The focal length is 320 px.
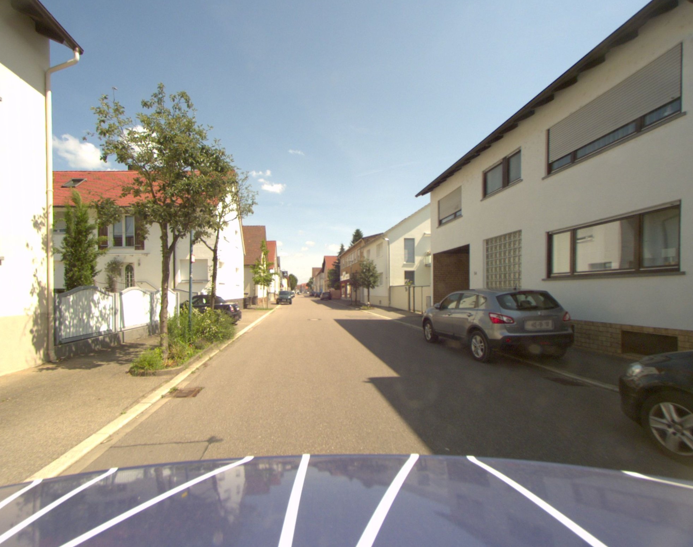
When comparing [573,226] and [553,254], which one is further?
[553,254]

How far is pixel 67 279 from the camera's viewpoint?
7.79 meters

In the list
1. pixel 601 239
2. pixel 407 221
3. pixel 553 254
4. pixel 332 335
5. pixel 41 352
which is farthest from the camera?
pixel 407 221

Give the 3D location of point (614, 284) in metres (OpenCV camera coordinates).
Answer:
(5.60, 0.26, 7.62)

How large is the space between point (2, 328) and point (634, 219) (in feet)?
39.6

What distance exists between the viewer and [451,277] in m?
17.0

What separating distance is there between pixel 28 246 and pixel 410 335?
10.9m

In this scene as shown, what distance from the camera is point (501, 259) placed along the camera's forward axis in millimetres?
11708

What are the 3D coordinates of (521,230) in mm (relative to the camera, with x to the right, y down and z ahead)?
(5158, -1268, 10579)

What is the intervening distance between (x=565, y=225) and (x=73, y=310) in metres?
12.1

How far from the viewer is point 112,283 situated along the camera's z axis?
1538cm

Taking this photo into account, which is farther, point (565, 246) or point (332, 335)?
point (332, 335)

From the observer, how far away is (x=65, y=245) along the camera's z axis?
772 centimetres

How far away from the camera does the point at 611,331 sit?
7605 mm

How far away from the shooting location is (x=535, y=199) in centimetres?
1002

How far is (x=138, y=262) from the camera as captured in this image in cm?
1669

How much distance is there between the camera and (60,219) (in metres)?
7.51

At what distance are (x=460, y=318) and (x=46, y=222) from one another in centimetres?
927

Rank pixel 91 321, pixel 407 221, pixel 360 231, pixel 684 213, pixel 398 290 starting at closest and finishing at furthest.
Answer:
pixel 684 213 < pixel 91 321 < pixel 398 290 < pixel 407 221 < pixel 360 231

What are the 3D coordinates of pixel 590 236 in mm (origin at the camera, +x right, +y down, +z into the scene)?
(5933, -864, 8888)

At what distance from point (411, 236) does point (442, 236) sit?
13128mm

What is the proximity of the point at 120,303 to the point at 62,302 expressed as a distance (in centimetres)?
221

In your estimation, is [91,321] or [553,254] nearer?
[91,321]
